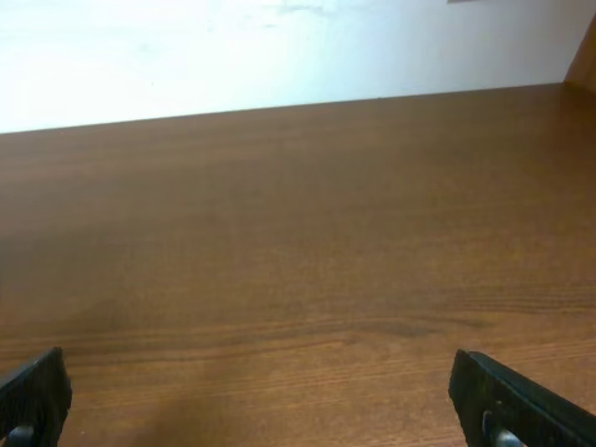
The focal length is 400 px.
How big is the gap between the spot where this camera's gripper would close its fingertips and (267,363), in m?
0.184

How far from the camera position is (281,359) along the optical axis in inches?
10.67

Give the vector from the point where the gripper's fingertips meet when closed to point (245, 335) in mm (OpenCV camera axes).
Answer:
(-30, 46, 191)

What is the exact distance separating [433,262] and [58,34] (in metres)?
0.525

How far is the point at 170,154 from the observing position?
495 mm

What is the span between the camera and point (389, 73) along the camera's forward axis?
2.001 feet

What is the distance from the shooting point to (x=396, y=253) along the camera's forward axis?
1.162 ft

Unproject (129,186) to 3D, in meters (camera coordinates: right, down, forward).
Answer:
(-0.189, -0.041, 0.438)

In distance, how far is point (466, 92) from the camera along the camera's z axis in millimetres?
646

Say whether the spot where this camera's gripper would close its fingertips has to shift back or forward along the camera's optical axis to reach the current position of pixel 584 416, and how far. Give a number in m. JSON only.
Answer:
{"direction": "back", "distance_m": 0.027}

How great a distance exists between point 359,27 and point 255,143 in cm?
22.1

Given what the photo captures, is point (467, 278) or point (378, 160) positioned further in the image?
point (378, 160)

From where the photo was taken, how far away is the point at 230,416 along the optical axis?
0.239 metres

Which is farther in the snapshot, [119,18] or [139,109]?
[139,109]

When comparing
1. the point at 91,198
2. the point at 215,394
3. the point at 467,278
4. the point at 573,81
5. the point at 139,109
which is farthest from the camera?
the point at 573,81

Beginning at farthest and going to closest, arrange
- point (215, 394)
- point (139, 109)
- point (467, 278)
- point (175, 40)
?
point (139, 109) → point (175, 40) → point (467, 278) → point (215, 394)

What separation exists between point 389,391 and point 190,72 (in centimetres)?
48.2

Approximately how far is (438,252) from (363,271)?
0.071 m

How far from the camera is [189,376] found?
0.850 feet

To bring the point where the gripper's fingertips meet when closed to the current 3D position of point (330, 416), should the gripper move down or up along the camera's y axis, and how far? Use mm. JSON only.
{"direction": "down", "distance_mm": 80}

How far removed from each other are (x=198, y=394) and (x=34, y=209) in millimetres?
293

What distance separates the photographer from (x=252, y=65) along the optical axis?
0.564m

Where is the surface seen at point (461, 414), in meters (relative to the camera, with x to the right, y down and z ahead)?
(0.037, 0.044, 0.096)

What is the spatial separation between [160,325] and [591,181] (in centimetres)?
45.2

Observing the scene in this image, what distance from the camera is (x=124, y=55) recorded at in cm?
52.2

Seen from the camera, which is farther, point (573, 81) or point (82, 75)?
point (573, 81)

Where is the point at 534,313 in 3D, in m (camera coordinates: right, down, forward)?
(0.170, 0.065, 0.305)
